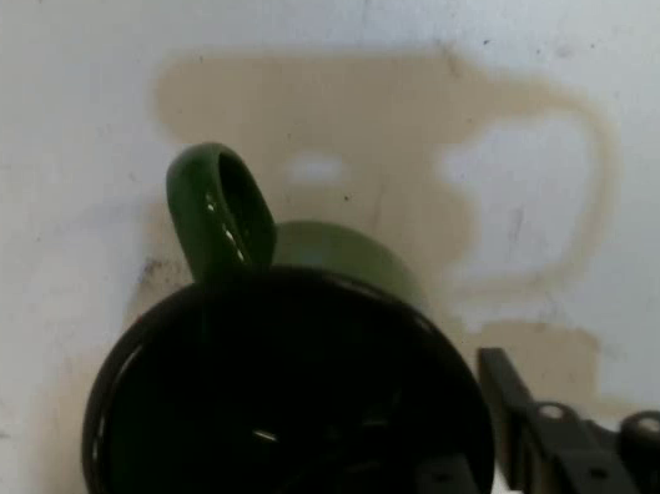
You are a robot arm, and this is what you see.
Operator: From where this photo was taken, how far away is the spot at pixel <599, 56>? No need to be exact.
Robot: 215 mm
Operator: What's the camera depth reading for the spot at pixel <473, 322>? No need to be exact.
Robot: 235 mm
Operator: Report the depth value at the spot at pixel <56, 391>. No need to be exact.
Robot: 246 mm
Operator: So how far away from us is the spot at pixel <603, 270> in this picture? No need to be exact.
Robot: 230 mm
Operator: dist the spot at pixel <603, 270> to the spot at pixel <599, 56>? No need to be exact.
Robot: 63 mm
Operator: depth from camera for the spot at pixel <142, 50>
No need to be exact.
Robot: 219 mm
Operator: What's the distance to the spot at pixel <258, 59> from the camera position? No need to be exact.
Robot: 218 mm
